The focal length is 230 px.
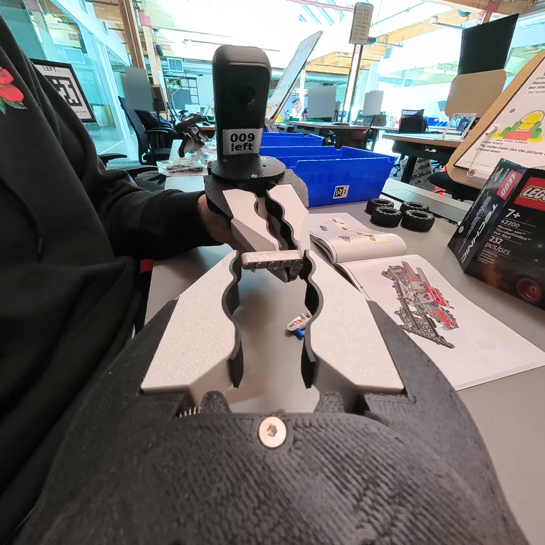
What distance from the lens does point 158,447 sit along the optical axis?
47mm

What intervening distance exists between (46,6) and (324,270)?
6749 mm

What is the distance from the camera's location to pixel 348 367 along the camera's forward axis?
6.7 cm

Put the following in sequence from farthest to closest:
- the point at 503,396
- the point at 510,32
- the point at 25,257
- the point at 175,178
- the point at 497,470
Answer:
the point at 510,32, the point at 175,178, the point at 25,257, the point at 503,396, the point at 497,470

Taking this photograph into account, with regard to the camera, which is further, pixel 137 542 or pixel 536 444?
pixel 536 444

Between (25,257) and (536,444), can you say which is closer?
(536,444)

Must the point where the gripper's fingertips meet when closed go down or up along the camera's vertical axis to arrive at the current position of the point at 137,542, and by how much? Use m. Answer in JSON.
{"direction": "down", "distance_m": 0.058}

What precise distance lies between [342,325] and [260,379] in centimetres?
13.1

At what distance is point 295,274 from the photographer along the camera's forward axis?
155 mm

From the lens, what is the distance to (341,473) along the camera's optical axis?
44mm

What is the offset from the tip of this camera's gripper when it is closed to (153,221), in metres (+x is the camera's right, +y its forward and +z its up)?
(-0.160, 0.154, 0.054)

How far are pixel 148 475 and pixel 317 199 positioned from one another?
21.31 inches

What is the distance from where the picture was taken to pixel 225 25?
4781 mm

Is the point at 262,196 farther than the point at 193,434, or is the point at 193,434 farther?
the point at 262,196

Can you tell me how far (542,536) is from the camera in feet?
0.396

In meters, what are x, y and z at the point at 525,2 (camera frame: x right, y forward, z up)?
(5.026, 4.541, 5.353)

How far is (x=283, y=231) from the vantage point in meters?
0.180

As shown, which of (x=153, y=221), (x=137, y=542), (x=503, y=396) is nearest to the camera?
(x=137, y=542)

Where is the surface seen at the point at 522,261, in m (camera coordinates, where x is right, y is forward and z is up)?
(0.298, 0.273, 0.013)

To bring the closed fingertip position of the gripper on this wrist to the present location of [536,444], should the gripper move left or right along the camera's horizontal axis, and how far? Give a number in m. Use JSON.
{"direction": "right", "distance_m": 0.179}

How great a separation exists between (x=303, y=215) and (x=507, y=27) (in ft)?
6.729

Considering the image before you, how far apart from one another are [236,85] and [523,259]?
1.193ft

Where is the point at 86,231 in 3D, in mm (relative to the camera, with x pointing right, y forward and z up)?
(-212, 260, 47)

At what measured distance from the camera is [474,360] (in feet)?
0.686

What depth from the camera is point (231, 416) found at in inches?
2.05

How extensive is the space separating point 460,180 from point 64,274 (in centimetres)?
61.6

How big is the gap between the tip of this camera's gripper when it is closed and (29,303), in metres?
0.203
